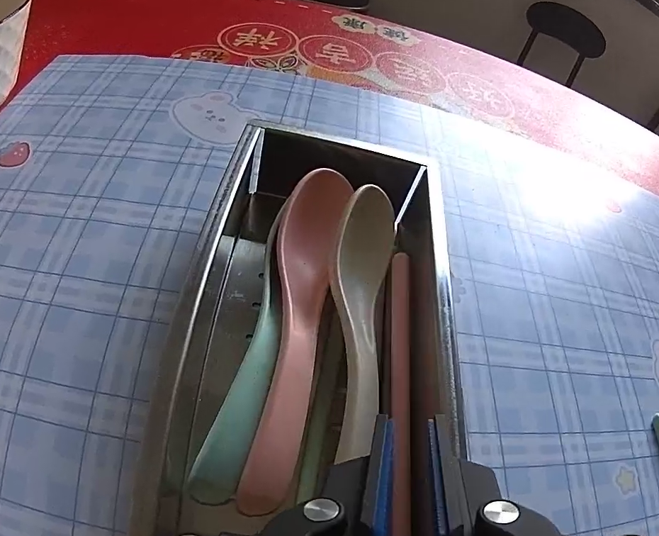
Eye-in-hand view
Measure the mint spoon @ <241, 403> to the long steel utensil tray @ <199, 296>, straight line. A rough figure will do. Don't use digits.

Four centimetres

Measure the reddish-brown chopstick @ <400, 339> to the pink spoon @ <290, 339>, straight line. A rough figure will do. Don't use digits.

Four centimetres

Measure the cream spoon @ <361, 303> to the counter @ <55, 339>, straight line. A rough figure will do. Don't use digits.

Thirteen centimetres

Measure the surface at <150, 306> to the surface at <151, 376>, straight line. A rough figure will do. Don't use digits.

Three centimetres

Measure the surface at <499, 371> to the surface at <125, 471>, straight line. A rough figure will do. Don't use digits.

Seventeen centimetres

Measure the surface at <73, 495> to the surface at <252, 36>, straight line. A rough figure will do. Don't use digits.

Thirty-seven centimetres

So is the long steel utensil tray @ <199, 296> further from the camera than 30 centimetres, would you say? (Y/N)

N

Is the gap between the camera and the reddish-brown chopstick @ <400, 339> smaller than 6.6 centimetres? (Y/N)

N

